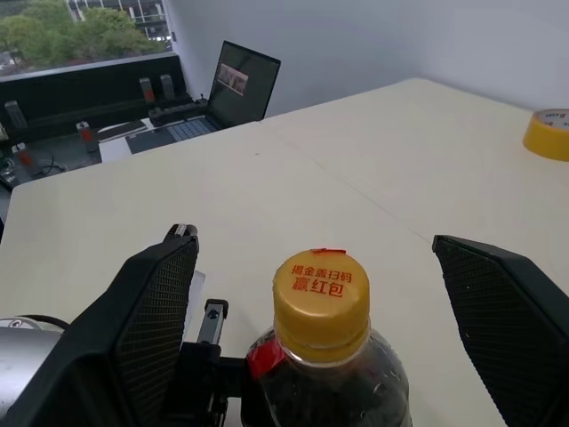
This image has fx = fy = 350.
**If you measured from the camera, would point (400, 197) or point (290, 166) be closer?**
point (400, 197)

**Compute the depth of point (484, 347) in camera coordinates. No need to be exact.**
approx. 8 centimeters

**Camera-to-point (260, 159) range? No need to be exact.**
approx. 53 centimeters

